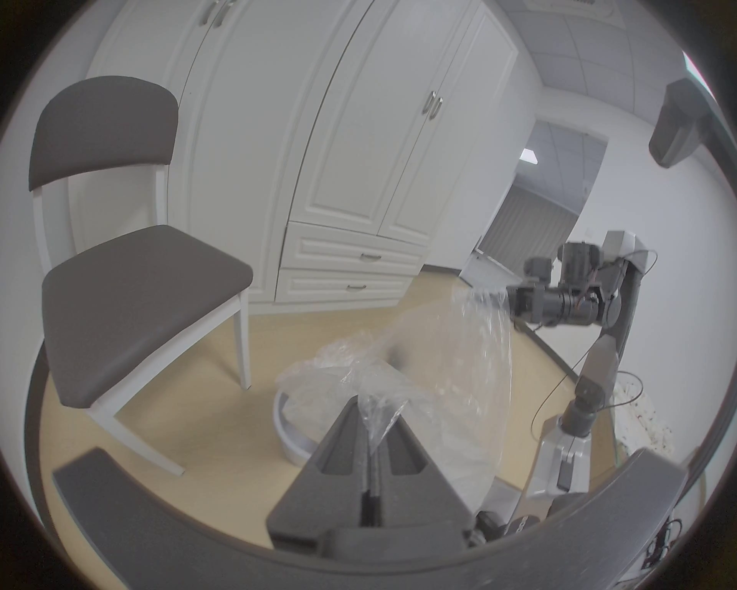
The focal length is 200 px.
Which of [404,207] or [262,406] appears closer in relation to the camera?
[262,406]

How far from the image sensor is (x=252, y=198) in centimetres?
53.4

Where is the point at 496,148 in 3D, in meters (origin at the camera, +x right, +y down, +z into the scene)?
(1.333, -1.530, 1.534)

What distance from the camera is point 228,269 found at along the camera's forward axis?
0.33 meters

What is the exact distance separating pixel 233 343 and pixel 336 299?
52.1 centimetres

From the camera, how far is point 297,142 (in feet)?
1.62

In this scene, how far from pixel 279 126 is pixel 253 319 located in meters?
0.74

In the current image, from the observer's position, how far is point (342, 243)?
2.642 ft

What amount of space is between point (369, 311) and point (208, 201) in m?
0.95

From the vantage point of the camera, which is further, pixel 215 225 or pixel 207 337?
pixel 207 337

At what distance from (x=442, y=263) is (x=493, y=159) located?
1310 mm

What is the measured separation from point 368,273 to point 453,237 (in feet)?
5.08

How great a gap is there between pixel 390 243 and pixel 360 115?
1.821 ft

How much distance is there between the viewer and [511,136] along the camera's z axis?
1.51 metres

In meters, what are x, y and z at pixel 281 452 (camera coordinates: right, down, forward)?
(-0.244, 0.440, 0.440)

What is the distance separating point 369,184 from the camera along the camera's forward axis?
705 millimetres

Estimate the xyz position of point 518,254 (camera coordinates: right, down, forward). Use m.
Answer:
(4.703, -1.306, 5.232)

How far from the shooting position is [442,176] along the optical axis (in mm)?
832

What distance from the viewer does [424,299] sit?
1616 millimetres

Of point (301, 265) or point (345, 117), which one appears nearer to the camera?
point (345, 117)

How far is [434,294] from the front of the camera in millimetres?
1765

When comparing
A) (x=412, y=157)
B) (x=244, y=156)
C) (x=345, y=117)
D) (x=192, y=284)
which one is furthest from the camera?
(x=412, y=157)

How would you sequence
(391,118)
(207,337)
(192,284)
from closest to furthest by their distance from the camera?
(192,284), (391,118), (207,337)
